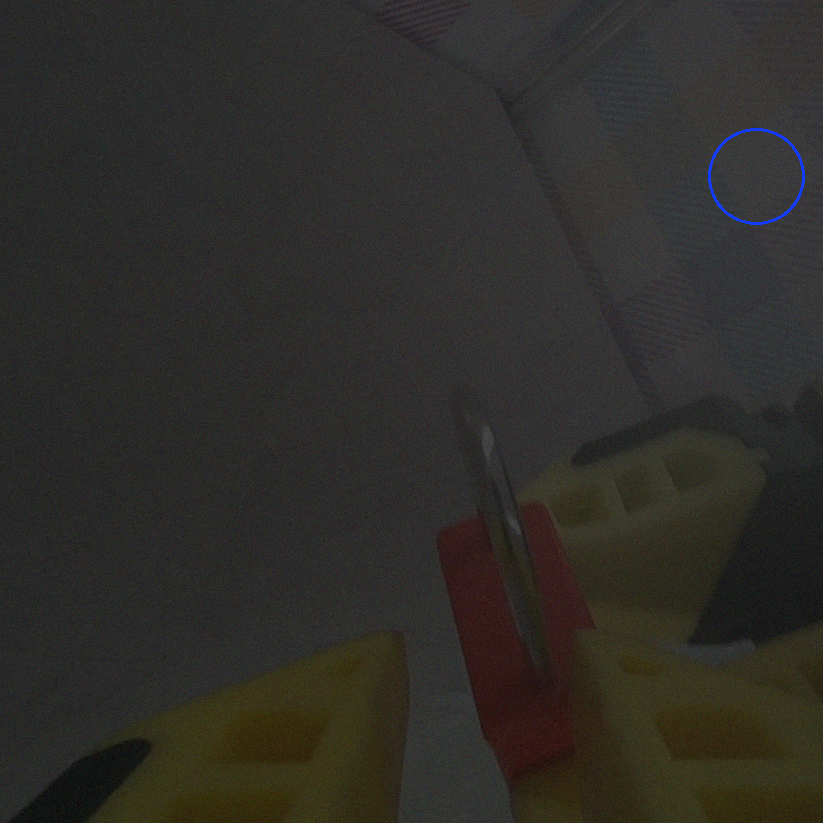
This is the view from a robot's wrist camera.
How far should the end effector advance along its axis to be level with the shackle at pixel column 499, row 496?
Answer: 0.010 meters
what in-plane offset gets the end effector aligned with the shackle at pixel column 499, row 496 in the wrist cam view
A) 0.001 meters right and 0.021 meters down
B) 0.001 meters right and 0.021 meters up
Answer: B) 0.001 meters right and 0.021 meters up
